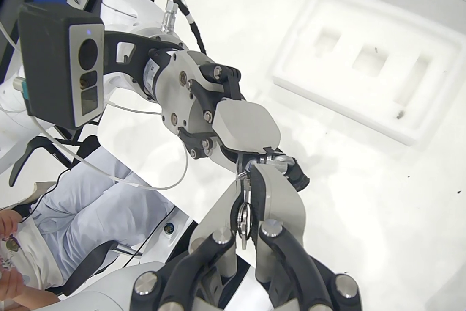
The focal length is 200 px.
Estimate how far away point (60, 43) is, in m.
0.103
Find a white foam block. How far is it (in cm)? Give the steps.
Location: (386, 67)
Edges: (347, 116), (397, 7)
Apparent size = sqrt((397 - 347)^2 + (116 - 7)^2) = 120 px
Actual size: about 21.7 cm
Depth = focal length * actual size / apparent size = 200 * 21.7 / 120 = 36.2 cm
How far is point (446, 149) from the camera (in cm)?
35.6
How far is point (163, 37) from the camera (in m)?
0.203
